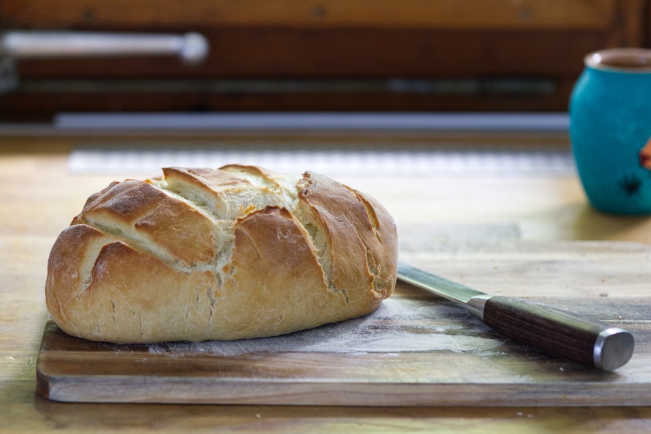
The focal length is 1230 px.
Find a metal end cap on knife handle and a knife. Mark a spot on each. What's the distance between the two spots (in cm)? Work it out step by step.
Metal end cap on knife handle: at (612, 348), depth ≈ 79.4 cm
Knife: at (534, 322), depth ≈ 82.5 cm
Difference across the image ≈ 4.7 cm
Depth difference = 82.5 - 79.4 = 3.1 cm
Distance = √(difference across the image² + depth difference²) = √(4.7² + 3.1²) = 5.6 cm
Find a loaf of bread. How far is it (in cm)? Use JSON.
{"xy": [220, 256], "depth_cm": 83.4}
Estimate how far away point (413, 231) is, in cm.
107.7
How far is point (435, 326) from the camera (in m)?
0.869
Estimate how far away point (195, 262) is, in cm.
82.6
